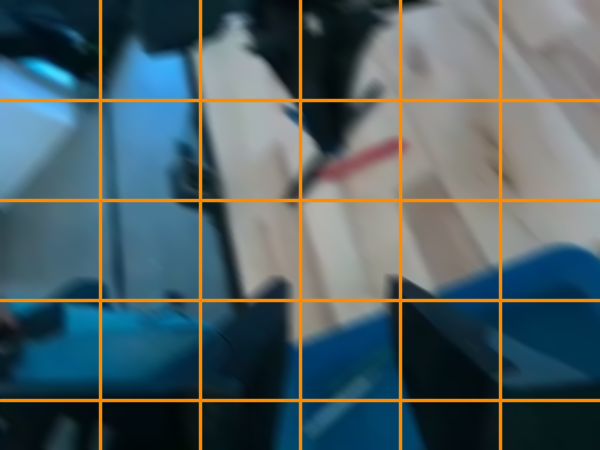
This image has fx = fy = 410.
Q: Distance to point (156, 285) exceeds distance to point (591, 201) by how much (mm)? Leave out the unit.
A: 1625
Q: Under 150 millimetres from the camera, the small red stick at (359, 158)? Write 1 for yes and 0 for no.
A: 0
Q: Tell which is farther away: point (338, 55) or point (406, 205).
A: point (406, 205)
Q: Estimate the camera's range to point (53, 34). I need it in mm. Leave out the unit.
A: 715
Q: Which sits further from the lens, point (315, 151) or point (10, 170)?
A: point (10, 170)
